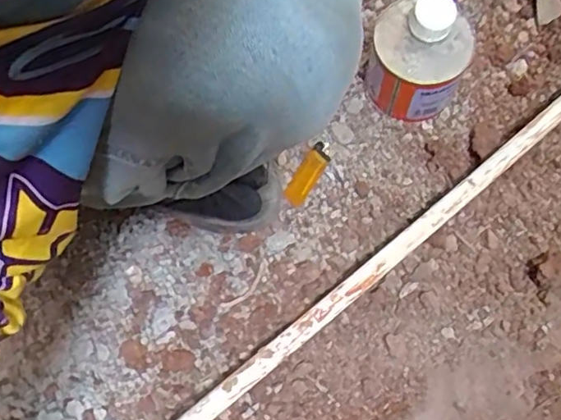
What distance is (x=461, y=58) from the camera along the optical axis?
56.6cm

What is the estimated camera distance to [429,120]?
2.099 ft

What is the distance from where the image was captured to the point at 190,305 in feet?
1.928

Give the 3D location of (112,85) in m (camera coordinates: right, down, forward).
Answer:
(-0.063, -0.047, 0.226)

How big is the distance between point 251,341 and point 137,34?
0.397m

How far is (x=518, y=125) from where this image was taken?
65.4 cm

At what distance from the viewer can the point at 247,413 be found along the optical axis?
0.531 m

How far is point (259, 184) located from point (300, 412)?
22.9cm

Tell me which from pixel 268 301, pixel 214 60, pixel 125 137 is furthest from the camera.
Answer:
pixel 268 301

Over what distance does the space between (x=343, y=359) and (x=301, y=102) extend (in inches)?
13.37

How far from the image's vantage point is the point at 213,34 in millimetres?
210

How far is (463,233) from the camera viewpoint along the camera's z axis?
587 millimetres

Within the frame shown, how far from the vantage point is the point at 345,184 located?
62.1cm

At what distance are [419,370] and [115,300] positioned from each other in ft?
0.973

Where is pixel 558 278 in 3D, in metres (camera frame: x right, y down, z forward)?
(0.257, 0.063, 0.545)

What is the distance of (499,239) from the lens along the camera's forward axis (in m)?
0.582

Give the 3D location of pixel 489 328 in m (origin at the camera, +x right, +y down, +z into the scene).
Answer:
(0.192, 0.109, 0.544)

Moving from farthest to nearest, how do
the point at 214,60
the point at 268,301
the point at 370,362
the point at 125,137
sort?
the point at 268,301 > the point at 370,362 > the point at 125,137 > the point at 214,60

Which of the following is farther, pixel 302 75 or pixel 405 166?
pixel 405 166

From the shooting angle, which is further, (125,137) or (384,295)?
(384,295)

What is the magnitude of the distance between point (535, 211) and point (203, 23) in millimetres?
475

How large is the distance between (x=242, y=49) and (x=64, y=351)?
44.7cm
